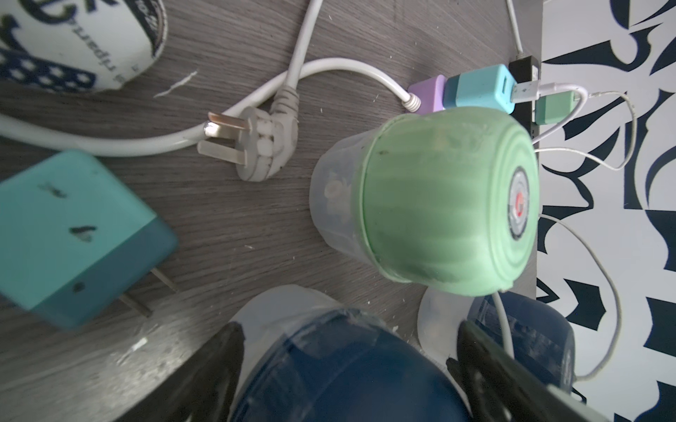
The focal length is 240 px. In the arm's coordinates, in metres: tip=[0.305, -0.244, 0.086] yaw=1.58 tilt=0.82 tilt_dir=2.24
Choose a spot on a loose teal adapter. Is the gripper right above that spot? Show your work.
Loose teal adapter: at (73, 238)
Where the gripper would land: (276, 291)
Gap right in the picture ≈ -0.079 m
Gap up in the picture ≈ 0.041 m
Picture right, in the arm's axes = (cos(yaw), sin(yaw)) = (cos(1.58), sin(1.58)) = (-0.009, 1.000)
Picture up, in the arm's axes = (-sin(yaw), cos(yaw)) = (-1.000, -0.009)
Move = gap right × picture right + gap up × picture up = -0.079 × (-0.009, 1.000) + 0.041 × (-1.000, -0.009) = (-0.040, -0.079) m
New position = tip + move = (0.305, -0.244) + (-0.040, -0.079) = (0.265, -0.323) m
Distance to move = √((-0.040)² + (-0.079)²) = 0.089 m
Lined up (within 0.02 m)? 0.089 ≥ 0.02, so no
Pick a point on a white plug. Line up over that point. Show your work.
White plug: at (252, 146)
Where the gripper would land: (276, 291)
Gap right in the picture ≈ -0.023 m
Gap up in the picture ≈ 0.075 m
Picture right, in the arm's axes = (cos(yaw), sin(yaw)) = (cos(1.58), sin(1.58)) = (-0.009, 1.000)
Picture up, in the arm's axes = (-sin(yaw), cos(yaw)) = (-1.000, -0.009)
Move = gap right × picture right + gap up × picture up = -0.023 × (-0.009, 1.000) + 0.075 × (-1.000, -0.009) = (-0.075, -0.024) m
New position = tip + move = (0.305, -0.244) + (-0.075, -0.024) = (0.230, -0.268) m
Distance to move = √((-0.075)² + (-0.024)²) = 0.079 m
Lined up already (within 0.02 m)? 0.079 ≥ 0.02, so no
